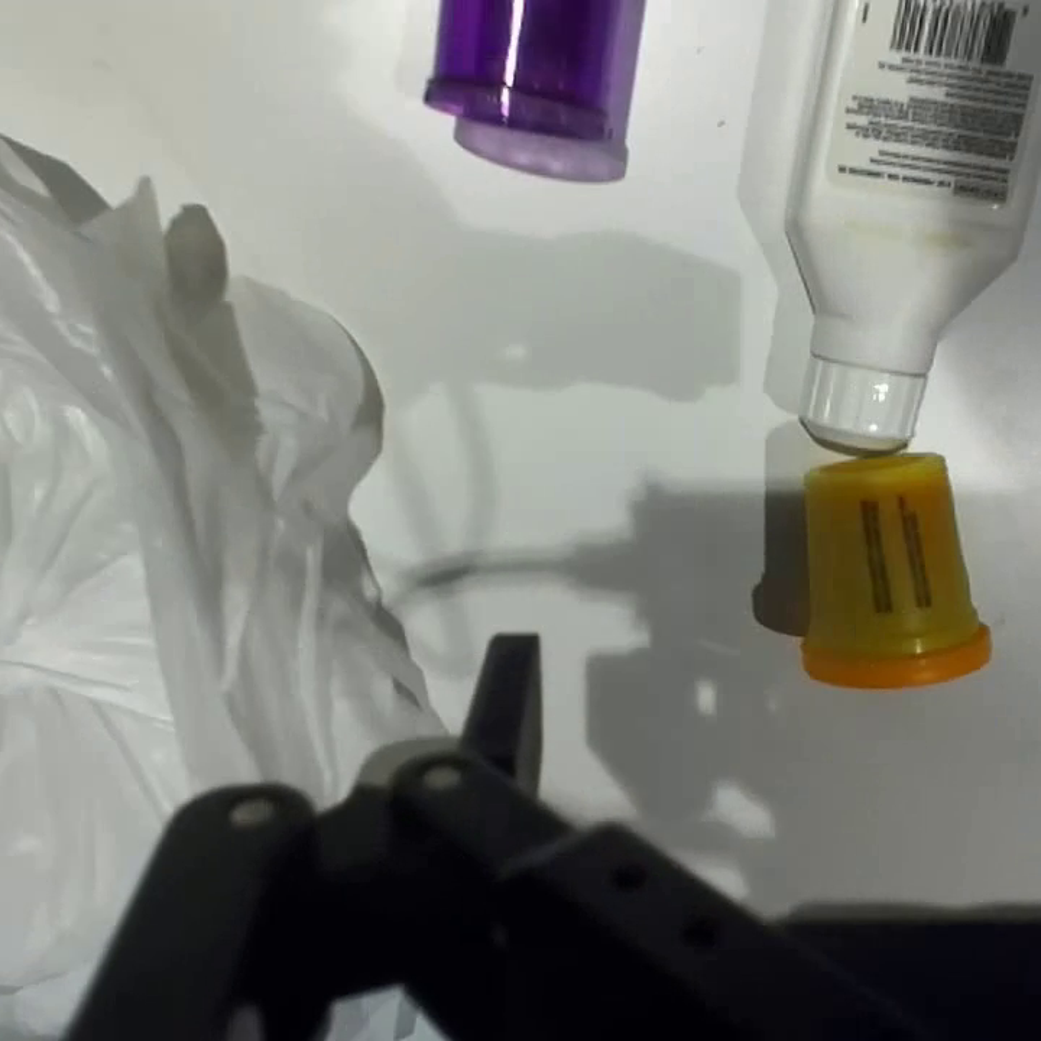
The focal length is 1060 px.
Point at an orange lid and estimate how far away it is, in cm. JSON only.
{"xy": [892, 564], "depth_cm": 27.7}
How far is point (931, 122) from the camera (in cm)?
24.4
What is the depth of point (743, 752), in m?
0.34
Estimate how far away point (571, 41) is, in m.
0.25
